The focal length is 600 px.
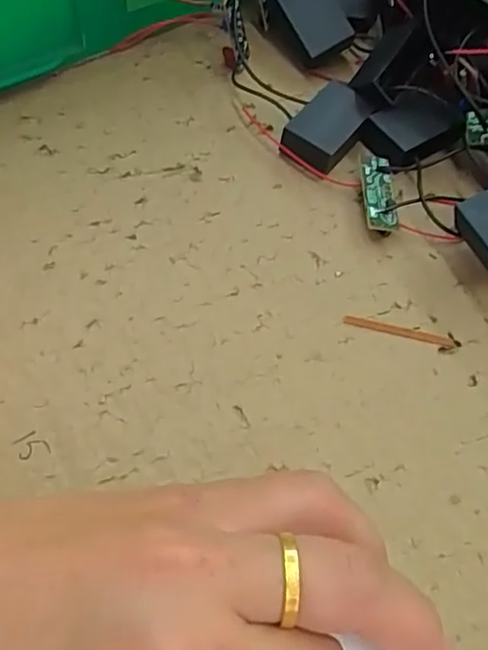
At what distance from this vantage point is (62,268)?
262 millimetres

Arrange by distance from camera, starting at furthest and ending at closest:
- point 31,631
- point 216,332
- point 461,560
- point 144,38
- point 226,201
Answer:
point 144,38
point 226,201
point 216,332
point 461,560
point 31,631

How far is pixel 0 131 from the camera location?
0.971 ft

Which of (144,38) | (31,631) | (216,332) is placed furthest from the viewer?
(144,38)

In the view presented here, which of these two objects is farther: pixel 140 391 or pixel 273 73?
pixel 273 73

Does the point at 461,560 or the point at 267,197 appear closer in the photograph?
the point at 461,560

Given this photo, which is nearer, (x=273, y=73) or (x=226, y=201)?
(x=226, y=201)

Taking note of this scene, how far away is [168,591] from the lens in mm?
126

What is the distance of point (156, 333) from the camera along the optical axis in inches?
9.87

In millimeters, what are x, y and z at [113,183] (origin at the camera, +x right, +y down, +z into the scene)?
(-63, -69, 288)

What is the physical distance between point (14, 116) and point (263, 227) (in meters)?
0.141

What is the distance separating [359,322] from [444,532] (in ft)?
0.289

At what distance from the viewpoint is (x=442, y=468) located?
23.2 cm

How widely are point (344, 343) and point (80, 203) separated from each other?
0.452ft

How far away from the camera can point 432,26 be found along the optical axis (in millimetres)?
291

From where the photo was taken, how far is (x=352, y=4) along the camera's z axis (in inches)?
13.72

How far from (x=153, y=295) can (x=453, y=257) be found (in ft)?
0.463

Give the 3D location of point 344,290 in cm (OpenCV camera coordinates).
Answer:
(4.5, -1.6, 26.8)

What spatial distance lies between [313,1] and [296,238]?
15.5 cm

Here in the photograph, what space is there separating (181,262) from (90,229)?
4.5 cm

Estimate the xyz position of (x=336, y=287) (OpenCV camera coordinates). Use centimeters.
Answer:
(4.2, -1.7, 26.9)

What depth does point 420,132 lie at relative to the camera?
29.9cm

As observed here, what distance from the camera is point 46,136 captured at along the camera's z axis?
0.980ft
